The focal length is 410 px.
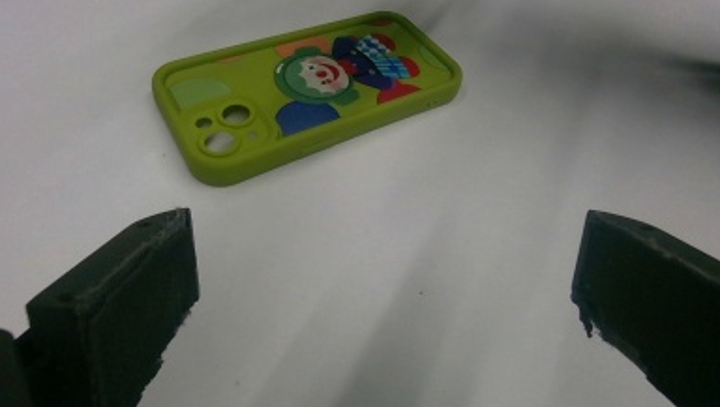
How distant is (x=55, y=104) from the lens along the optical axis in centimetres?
18.5

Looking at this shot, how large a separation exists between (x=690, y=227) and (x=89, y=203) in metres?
0.27

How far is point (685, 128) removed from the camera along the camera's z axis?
236 millimetres

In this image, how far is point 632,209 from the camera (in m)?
0.20

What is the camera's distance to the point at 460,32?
0.867 feet

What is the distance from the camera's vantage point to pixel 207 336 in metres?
0.14

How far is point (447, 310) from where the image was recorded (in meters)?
0.15

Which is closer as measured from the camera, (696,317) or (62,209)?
(696,317)

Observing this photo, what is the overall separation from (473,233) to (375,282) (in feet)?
0.16

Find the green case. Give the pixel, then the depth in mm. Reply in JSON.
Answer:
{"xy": [308, 90], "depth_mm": 197}

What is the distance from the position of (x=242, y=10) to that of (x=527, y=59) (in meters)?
0.18

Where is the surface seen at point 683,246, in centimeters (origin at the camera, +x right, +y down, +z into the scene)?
(5.6, 0.7, 7.1)

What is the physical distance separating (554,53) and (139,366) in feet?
0.93

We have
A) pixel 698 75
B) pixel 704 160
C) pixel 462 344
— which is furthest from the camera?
pixel 698 75

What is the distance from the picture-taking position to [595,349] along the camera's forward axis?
0.498ft

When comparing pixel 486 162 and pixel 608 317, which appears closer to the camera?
pixel 608 317

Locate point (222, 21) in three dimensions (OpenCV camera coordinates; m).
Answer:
(-0.083, -0.109, 0.239)

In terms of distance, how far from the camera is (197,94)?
186mm
